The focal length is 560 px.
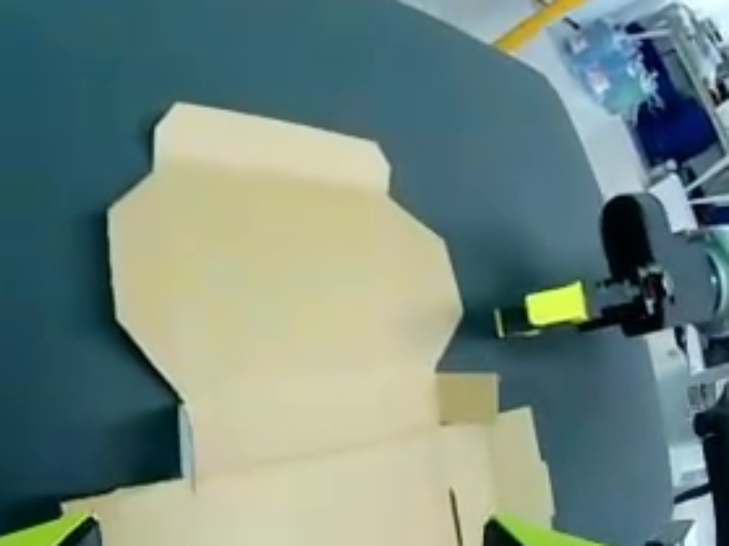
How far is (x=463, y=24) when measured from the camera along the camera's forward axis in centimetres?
256.3

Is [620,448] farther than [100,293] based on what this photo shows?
Yes

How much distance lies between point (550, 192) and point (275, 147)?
1.297ft

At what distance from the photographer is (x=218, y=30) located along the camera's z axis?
375mm

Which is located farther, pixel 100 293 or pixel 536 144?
pixel 536 144

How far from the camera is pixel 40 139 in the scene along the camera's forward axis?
26.1 cm

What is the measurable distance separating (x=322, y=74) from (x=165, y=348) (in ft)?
0.88

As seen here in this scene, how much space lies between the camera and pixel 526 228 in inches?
21.99

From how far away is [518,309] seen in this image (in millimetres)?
404

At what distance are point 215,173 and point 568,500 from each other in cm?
41.4

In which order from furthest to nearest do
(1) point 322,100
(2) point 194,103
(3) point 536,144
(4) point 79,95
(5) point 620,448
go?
(3) point 536,144 → (5) point 620,448 → (1) point 322,100 → (2) point 194,103 → (4) point 79,95

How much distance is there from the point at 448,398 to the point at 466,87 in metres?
0.37

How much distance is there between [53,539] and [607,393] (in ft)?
1.98

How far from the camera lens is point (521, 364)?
471 millimetres

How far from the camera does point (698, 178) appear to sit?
3.70 m

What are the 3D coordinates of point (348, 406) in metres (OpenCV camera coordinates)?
(-0.009, 0.081, 0.332)

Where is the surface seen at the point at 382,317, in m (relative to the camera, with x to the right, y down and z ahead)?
(0.012, 0.030, 0.372)

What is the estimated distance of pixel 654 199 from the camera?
41.1 cm

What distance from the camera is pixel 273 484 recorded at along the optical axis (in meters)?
0.28

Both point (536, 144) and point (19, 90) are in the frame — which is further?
point (536, 144)

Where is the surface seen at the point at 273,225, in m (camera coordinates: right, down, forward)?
(-0.056, -0.030, 0.340)

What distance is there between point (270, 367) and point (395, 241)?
14.9cm

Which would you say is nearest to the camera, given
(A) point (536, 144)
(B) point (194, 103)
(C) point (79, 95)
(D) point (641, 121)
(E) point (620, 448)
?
(C) point (79, 95)
